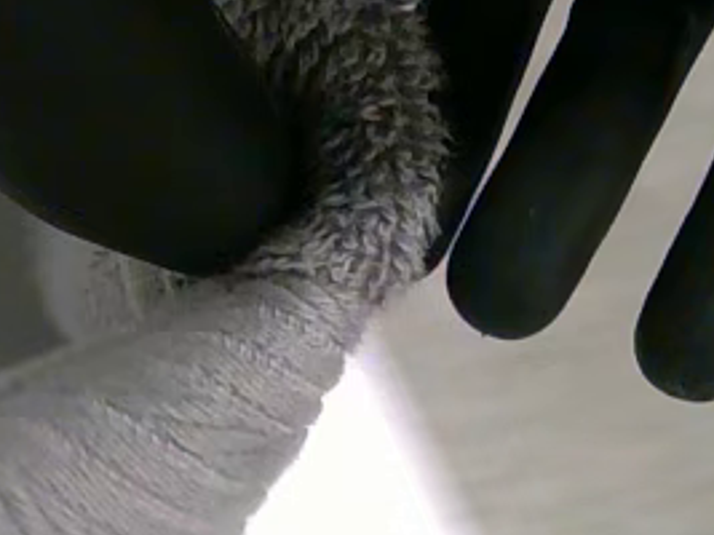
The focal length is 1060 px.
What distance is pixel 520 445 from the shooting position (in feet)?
2.108

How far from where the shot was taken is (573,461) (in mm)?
635

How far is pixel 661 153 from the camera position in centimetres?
58.5

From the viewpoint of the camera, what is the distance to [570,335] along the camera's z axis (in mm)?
620

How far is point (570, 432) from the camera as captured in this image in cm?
63.2

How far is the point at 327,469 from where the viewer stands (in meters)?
0.518

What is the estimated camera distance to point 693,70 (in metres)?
0.573

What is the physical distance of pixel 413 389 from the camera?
65.5cm

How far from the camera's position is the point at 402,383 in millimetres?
654
